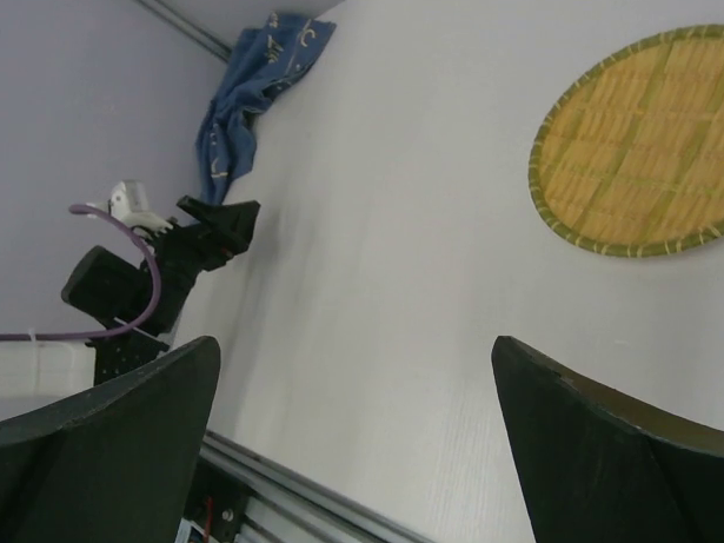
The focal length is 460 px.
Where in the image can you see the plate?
(643,145)

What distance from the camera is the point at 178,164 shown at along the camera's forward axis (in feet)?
2.937

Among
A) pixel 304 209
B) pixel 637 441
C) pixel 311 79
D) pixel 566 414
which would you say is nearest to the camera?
pixel 637 441

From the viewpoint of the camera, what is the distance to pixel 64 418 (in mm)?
79

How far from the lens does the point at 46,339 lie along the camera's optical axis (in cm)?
47.7

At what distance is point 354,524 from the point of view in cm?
42.5

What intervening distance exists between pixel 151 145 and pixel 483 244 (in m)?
0.702

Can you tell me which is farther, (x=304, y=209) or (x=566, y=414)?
(x=304, y=209)

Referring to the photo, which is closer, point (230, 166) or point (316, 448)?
point (316, 448)

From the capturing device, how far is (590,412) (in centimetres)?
8.5

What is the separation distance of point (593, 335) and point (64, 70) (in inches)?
34.51

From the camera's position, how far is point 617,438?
0.077 m

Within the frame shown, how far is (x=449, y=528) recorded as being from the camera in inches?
14.24

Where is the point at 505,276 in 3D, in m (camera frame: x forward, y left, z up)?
(0.393, -0.123, -0.004)

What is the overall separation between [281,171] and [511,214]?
1.372ft

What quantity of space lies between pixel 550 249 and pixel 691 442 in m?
0.326

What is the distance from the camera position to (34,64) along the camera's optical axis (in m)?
0.736

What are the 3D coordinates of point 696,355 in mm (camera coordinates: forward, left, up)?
(285, -211, -53)
